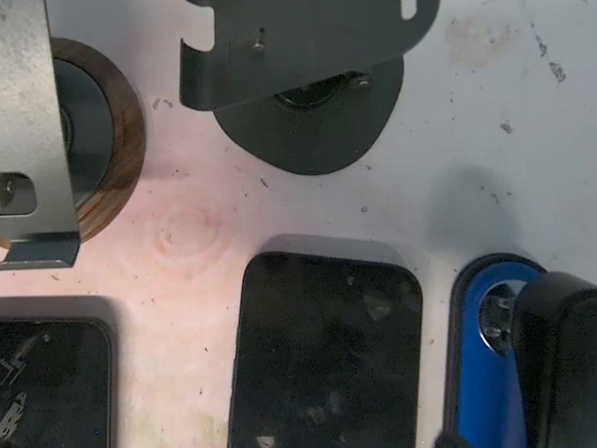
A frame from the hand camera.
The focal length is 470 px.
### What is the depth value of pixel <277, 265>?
0.197 m

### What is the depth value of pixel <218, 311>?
0.202 m

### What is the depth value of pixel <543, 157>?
0.219 m

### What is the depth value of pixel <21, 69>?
0.131 m

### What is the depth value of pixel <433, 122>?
0.216 m

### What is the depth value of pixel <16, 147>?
0.141 m

